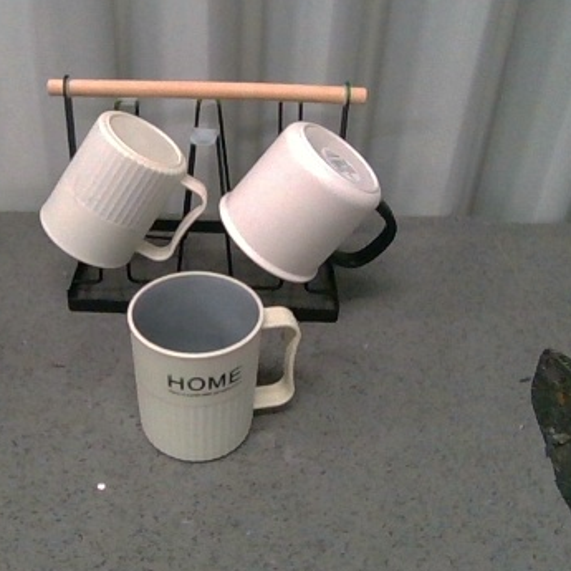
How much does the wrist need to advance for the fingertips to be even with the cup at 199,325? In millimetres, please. The axial distance from the jaws to the cup at 199,325 is 285 millimetres.
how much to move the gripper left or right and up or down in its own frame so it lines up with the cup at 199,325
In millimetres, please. The in-plane displacement from the gripper axis to the cup at 199,325 amounts to 6 millimetres to the left and 225 millimetres down.
